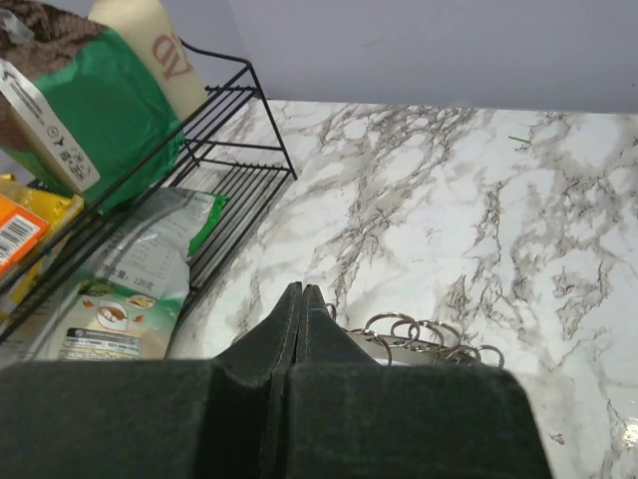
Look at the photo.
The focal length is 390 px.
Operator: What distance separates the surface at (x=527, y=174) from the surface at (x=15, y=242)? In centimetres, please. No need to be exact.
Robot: 50 centimetres
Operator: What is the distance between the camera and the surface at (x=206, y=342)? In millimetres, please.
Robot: 402 millimetres
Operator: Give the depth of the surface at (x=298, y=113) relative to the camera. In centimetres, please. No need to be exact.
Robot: 68 centimetres
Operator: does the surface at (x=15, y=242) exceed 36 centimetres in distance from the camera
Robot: no
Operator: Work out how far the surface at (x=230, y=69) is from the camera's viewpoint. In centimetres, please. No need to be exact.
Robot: 73 centimetres
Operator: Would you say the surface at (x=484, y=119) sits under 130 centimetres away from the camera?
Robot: yes
